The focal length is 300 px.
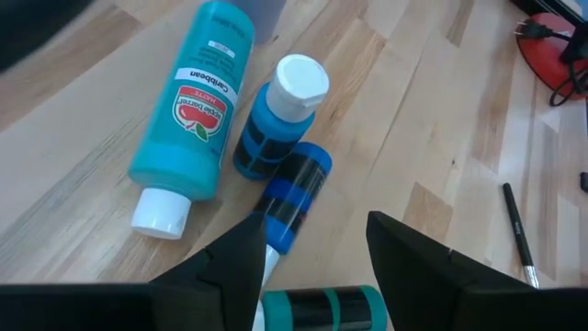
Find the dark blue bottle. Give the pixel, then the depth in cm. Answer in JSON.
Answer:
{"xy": [296, 195], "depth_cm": 19.2}

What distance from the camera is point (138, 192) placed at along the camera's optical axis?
189mm

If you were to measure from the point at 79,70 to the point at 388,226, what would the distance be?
0.749ft

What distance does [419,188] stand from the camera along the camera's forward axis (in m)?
0.273

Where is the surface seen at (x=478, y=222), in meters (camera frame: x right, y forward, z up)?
(0.174, 0.283, -0.052)

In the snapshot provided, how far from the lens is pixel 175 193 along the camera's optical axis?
0.163 meters

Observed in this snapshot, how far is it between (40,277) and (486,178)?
0.372m

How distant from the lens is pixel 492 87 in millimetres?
380

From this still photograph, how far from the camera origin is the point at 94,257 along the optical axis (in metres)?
0.168

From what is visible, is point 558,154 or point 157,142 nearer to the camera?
point 157,142

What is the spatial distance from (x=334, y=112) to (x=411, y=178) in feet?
0.305

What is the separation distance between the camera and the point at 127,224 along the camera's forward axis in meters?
0.180

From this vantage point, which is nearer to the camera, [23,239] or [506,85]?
[23,239]

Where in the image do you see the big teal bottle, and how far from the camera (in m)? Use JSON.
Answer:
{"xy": [192, 109], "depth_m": 0.171}

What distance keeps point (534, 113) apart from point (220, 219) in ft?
1.405

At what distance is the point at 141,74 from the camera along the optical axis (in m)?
0.219

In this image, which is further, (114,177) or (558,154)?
(558,154)

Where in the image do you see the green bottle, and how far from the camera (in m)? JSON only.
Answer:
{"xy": [321, 308], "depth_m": 0.171}

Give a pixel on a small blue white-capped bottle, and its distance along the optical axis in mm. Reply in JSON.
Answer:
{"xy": [278, 116], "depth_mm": 153}

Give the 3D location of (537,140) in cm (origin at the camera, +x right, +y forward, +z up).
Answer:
(30.5, 37.1, 3.6)

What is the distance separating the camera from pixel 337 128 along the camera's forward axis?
0.265 m
